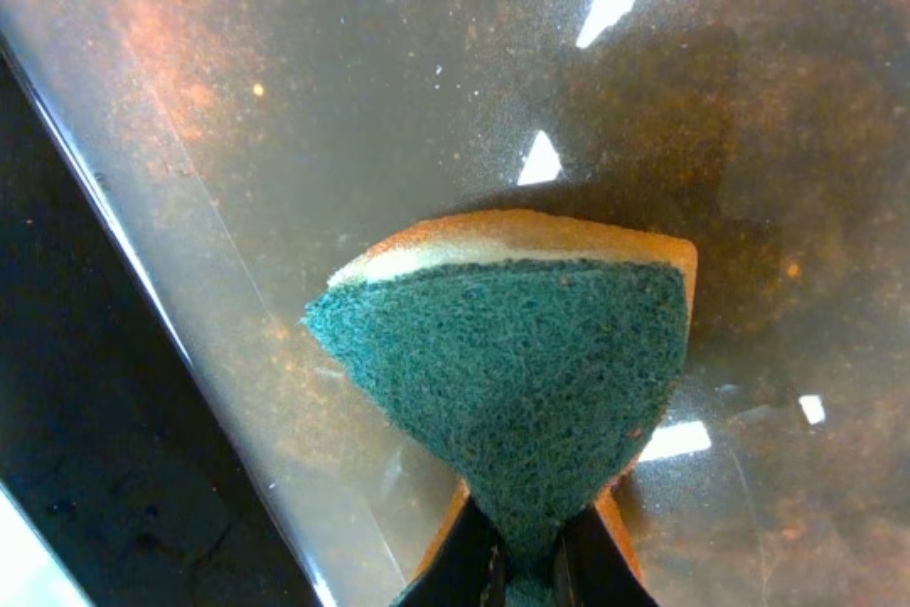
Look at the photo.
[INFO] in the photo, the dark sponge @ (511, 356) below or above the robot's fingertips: above
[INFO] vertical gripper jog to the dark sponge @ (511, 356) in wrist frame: up: 1.3 inches
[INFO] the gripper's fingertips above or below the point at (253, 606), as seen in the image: above
